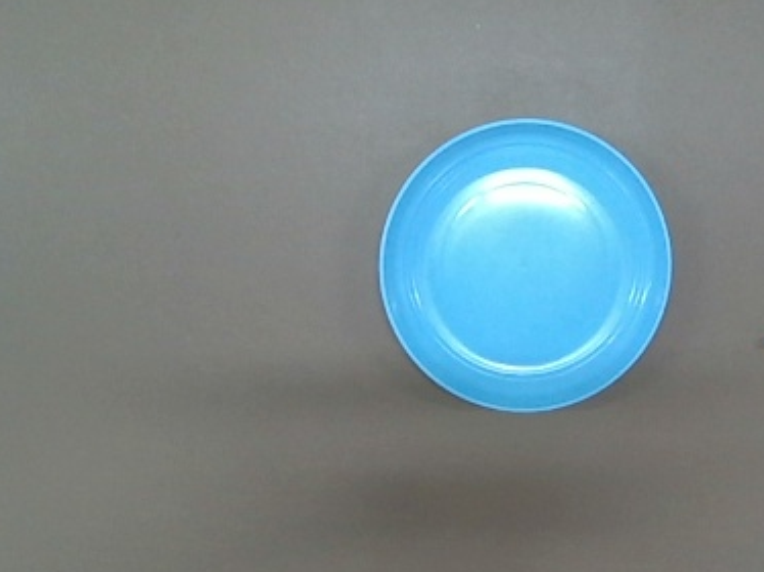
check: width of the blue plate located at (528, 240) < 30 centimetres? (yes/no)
yes

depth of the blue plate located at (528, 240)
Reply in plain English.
Close to 54.6 centimetres.

